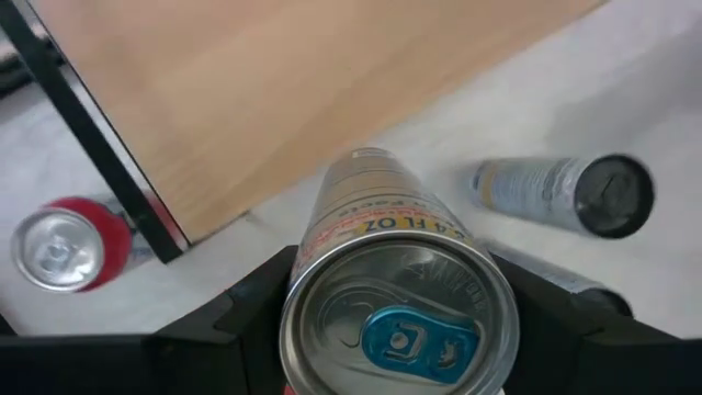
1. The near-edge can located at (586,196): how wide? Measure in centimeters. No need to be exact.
5 cm
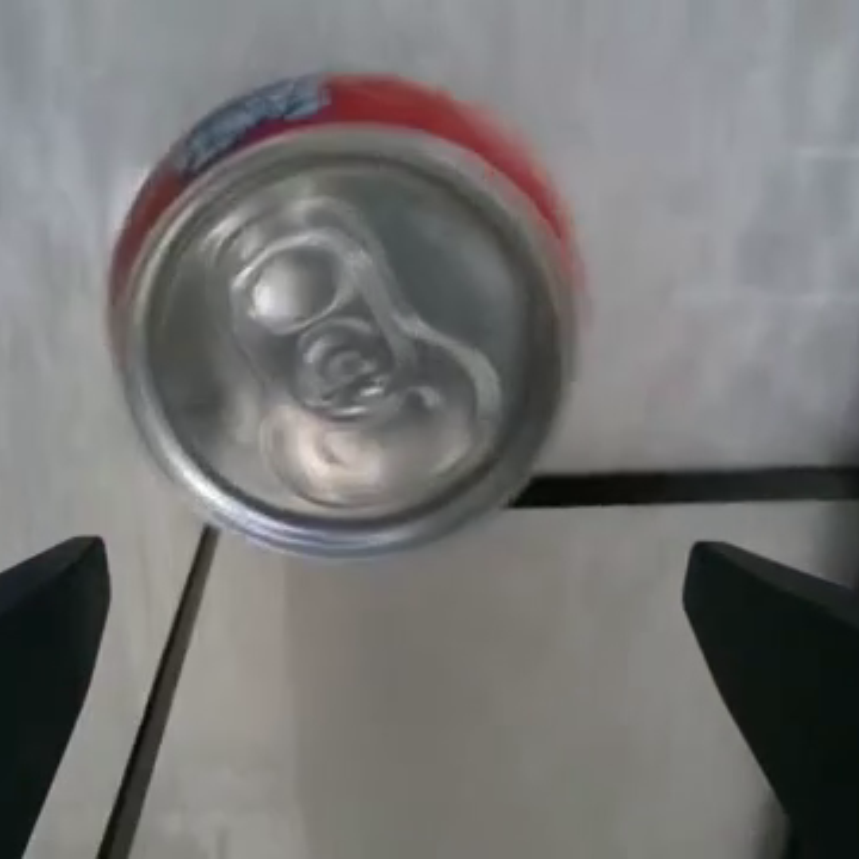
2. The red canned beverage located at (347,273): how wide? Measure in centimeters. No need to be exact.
6 cm
